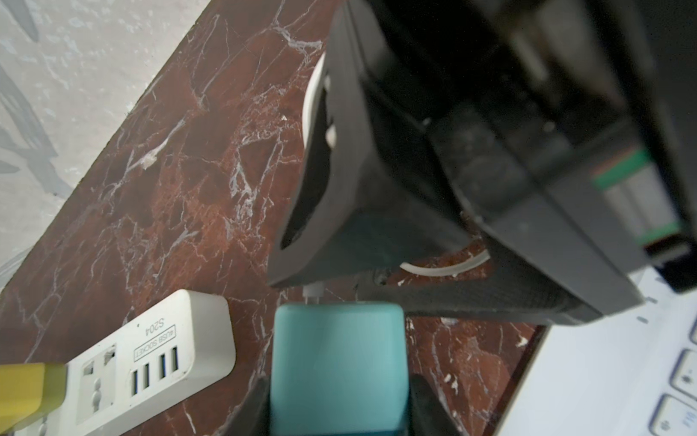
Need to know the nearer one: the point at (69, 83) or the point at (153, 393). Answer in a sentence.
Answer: Pretty sure it's the point at (153, 393).
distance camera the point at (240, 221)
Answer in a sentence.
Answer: It's about 215 mm away.
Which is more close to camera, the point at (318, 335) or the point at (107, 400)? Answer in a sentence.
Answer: The closer one is the point at (318, 335).
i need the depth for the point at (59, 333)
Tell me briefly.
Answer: About 252 mm.
